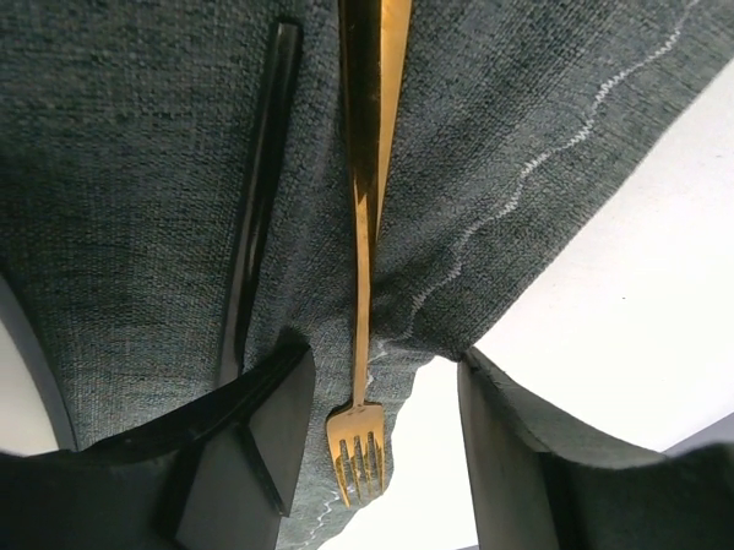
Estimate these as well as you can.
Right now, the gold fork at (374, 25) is 3.7 in from the gripper tips.
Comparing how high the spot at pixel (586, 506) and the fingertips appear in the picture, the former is lower.
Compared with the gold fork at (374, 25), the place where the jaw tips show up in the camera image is lower.
